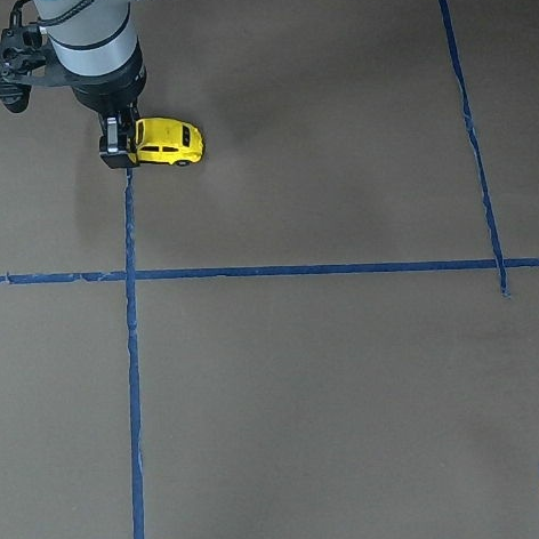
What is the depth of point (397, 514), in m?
0.75
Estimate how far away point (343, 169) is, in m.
0.90
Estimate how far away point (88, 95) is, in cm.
73.7
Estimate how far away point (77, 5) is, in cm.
61.9
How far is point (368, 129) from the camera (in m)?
0.92
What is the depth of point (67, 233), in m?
0.85
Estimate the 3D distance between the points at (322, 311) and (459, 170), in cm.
23.6
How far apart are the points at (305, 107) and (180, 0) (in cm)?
20.7
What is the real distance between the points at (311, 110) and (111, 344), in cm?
35.5
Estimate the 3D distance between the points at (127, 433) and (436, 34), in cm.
60.1
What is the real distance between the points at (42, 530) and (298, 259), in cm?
36.8
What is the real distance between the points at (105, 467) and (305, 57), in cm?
52.0
